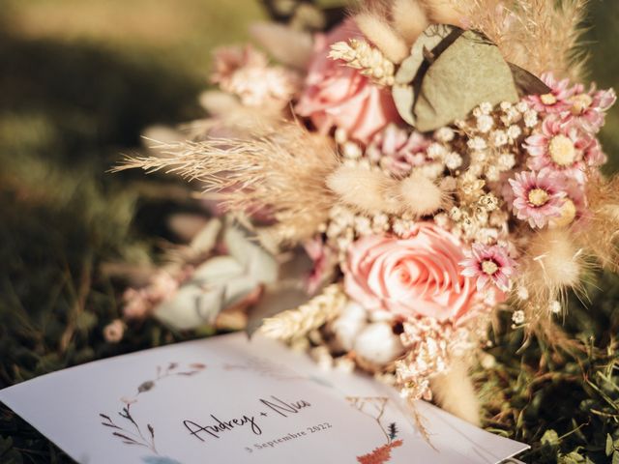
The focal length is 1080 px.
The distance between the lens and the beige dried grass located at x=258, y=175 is 18.6 inches.
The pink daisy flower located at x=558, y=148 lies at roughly 17.5 inches from the camera.
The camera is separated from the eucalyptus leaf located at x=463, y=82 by 17.7 inches.
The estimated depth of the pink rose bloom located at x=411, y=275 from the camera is 18.2 inches.
